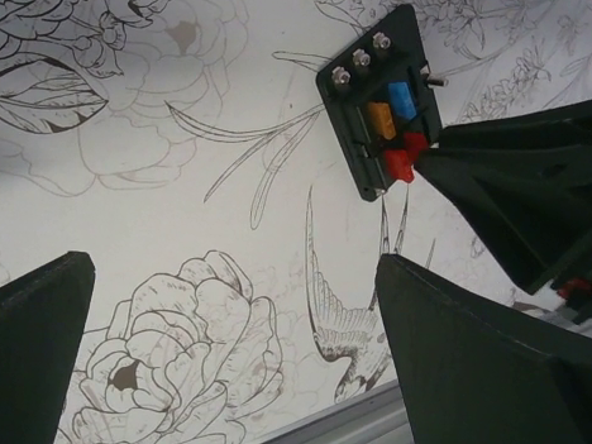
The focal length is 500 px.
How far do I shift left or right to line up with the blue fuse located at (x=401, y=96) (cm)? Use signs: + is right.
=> 8.5
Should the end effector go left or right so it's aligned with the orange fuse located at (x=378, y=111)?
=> right
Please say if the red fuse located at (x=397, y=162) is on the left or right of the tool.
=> right
